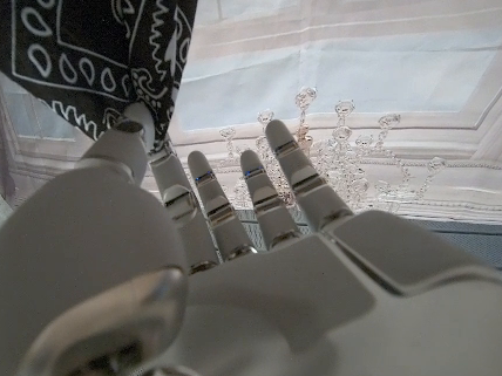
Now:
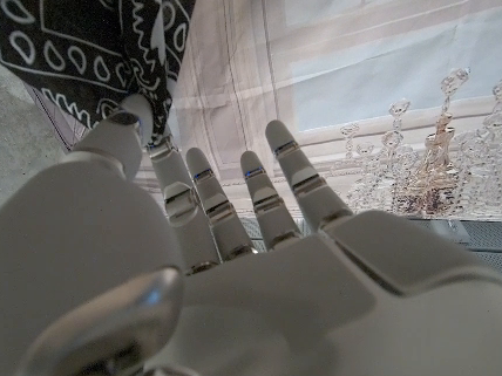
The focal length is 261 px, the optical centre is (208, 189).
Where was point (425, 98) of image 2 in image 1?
[285, 110]
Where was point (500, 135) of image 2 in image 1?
[345, 145]
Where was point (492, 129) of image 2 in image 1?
[338, 140]
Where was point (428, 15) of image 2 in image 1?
[277, 38]
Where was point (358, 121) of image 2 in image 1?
[233, 125]
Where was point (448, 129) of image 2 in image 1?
[308, 137]
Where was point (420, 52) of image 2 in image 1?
[275, 69]
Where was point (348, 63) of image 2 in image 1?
[218, 72]
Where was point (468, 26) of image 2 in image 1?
[309, 52]
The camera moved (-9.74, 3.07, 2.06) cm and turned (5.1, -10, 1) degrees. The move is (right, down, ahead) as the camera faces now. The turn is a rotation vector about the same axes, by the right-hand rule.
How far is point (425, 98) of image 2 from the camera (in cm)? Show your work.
In image 1: (285, 110)
Lens distortion: small, but non-square pixels can throw off triangulation
Estimated depth ~ 30.9 cm
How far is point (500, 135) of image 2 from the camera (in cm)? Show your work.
In image 1: (345, 145)
Lens distortion: small
Corrected for the turn = (345, 145) rotated by (-5.1, 10, -1) degrees = (407, 162)
Parallax in x = 407 - 500 = -93 px
Pixels from centre = 407 - 208 = 199 px
Depth = (focal length * move right - pixels from centre * move ahead) / parallax = (261 * (-9.74) - 199 * 2.06) / (-93) = (-2542.14 - 409.94) / (-93) = -2952.08 / (-93) = 31.7 cm
